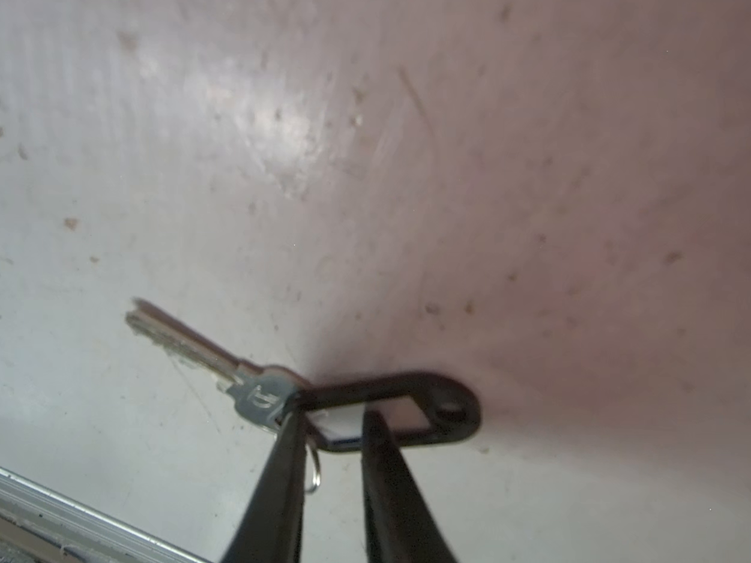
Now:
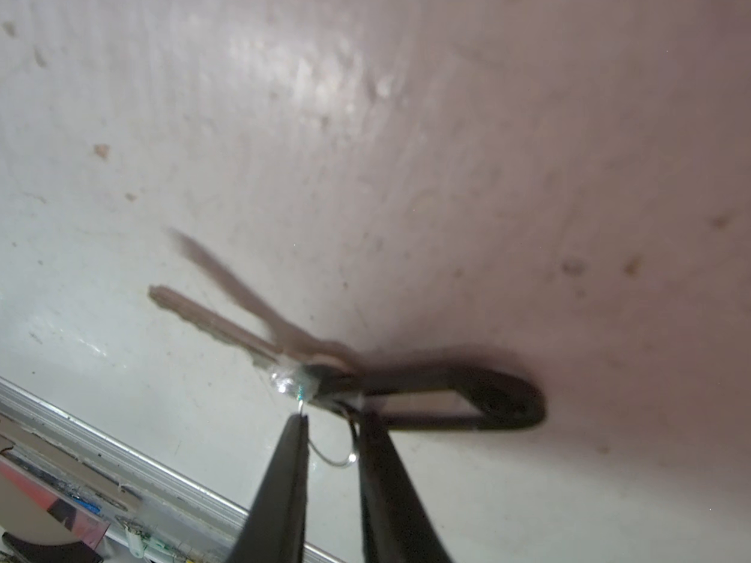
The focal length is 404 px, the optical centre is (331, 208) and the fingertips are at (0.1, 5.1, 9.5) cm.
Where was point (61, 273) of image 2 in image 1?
[20, 326]
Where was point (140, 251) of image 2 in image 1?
[99, 304]
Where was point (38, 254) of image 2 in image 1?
out of view
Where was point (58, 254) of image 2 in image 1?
[19, 308]
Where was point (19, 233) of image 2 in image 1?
out of view
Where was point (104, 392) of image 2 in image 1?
[51, 442]
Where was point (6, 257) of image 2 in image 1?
out of view
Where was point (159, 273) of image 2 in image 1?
[116, 323]
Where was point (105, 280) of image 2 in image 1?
[64, 331]
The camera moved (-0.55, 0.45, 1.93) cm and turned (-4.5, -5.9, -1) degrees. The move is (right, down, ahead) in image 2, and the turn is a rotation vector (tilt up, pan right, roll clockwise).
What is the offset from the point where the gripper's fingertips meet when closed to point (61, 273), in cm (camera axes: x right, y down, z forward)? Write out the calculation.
Same point in image 1: (20, 326)
Lens distortion: small
Corrected for the turn = (20, 326) rotated by (4.5, 5.9, 1) degrees = (85, 281)
Shift in x = 85 − 61 = 24 px
Pixels from centre = 85 − 331 = -246 px
Depth = (focal length × move right − pixels from centre × move ahead) ÷ shift = (404 × (-0.55) − (-246) × 1.93) ÷ 24 = (-222.2 − (-474.78)) ÷ 24 = 252.58 ÷ 24 = 10.5 cm
Right of the camera = (x − centre x) × depth ÷ focal length = (61 − 331) × 10.5 ÷ 404 = -7.0 cm
Down from the camera = (y − centre y) × depth ÷ focal length = (273 − 208) × 10.5 ÷ 404 = 1.7 cm
From the fingertips = (right, down, depth) − fingertips = (-7.0, 1.7, 10.5) − (0.1, 5.1, 9.5) = (-7.1, -3.4, 1.0) cm
Between the fingers? no
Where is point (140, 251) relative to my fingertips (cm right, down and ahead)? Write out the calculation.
Same point in image 1: (99, 304)
Lens distortion: small
Corrected for the turn = (99, 304) rotated by (4.5, 5.9, 1) degrees = (153, 264)
Shift in x = 153 − 140 = 13 px
Pixels from centre = 153 − 331 = -178 px
Depth = (focal length × move right − pixels from centre × move ahead) ÷ shift = (404 × (-0.55) − (-178) × 1.93) ÷ 13 = (-222.2 − (-343.54)) ÷ 13 = 121.34 ÷ 13 = 9.3 cm
Right of the camera = (x − centre x) × depth ÷ focal length = (140 − 331) × 9.3 ÷ 404 = -4.4 cm
Down from the camera = (y − centre y) × depth ÷ focal length = (251 − 208) × 9.3 ÷ 404 = 1.0 cm
From the fingertips = (right, down, depth) − fingertips = (-4.4, 1.0, 9.3) − (0.1, 5.1, 9.5) = (-4.5, -4.1, -0.2) cm
Between the fingers? no
